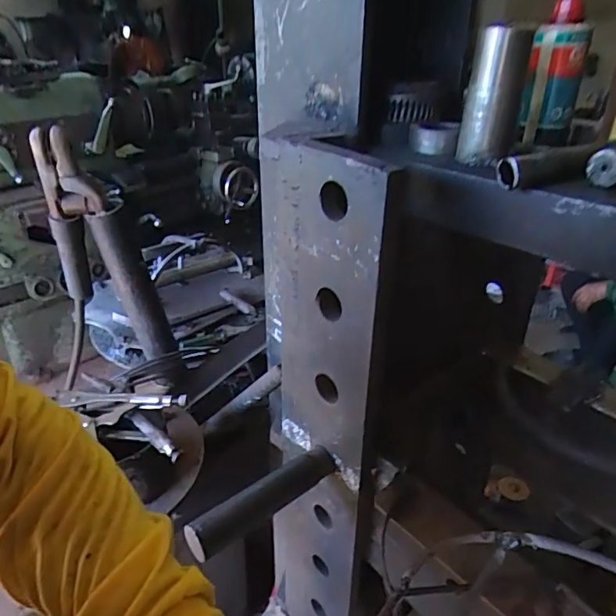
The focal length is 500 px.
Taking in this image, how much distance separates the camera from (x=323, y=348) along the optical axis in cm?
47.6

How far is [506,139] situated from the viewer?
0.406m

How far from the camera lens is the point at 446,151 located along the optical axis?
0.455 m

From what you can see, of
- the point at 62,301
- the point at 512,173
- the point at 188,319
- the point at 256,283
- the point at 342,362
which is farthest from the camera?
the point at 62,301

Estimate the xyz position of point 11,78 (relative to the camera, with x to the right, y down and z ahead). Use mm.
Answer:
(-1052, -814, 1777)

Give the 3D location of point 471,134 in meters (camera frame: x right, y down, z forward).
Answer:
(0.133, -0.141, 0.407)

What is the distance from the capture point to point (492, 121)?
39.8 centimetres

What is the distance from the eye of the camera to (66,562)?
29.0cm

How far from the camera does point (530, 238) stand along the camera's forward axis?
36.4cm

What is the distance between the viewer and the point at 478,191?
384mm

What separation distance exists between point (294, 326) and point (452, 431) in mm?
370

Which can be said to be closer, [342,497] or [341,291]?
[341,291]

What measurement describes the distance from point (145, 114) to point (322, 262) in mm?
1956

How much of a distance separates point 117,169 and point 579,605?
2.303 m

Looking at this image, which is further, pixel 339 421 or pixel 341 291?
pixel 339 421

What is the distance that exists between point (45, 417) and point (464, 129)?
0.381 metres

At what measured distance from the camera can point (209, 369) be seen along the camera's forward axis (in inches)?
31.73

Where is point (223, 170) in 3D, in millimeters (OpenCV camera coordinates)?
(-391, -635, 2307)

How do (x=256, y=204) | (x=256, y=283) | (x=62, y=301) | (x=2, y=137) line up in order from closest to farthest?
(x=256, y=283)
(x=2, y=137)
(x=62, y=301)
(x=256, y=204)

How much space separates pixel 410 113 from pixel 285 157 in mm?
145

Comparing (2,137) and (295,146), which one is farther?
(2,137)

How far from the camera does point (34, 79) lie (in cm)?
177.6

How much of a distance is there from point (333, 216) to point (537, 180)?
152mm
